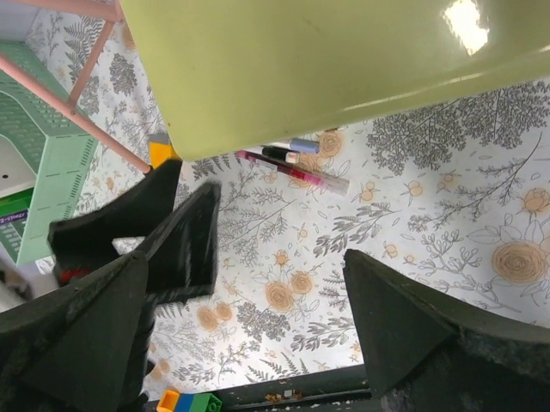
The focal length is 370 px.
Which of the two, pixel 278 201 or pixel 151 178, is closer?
pixel 151 178

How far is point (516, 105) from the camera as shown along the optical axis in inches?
12.29

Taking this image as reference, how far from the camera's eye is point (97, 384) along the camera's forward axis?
0.096 metres

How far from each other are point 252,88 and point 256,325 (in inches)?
14.80

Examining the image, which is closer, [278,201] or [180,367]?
[278,201]

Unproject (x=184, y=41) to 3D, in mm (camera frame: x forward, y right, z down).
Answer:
(229, -57, -103)

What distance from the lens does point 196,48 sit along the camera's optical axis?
0.228 m

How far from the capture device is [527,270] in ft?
1.103

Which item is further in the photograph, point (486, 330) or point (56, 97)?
point (56, 97)

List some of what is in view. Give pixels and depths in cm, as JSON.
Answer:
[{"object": "pens", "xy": [296, 167], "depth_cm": 42.4}, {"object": "box", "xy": [360, 60], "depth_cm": 19.2}]

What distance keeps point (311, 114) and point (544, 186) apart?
0.225 metres

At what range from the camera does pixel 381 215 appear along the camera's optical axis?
390mm

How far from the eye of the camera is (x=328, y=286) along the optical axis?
44.1cm

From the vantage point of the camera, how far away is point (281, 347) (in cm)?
50.0

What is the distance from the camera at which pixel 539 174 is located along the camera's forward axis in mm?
315

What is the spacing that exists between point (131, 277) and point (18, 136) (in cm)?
61.8

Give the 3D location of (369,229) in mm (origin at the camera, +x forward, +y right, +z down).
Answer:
(399, 98, 25)

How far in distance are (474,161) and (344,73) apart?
19.8 cm
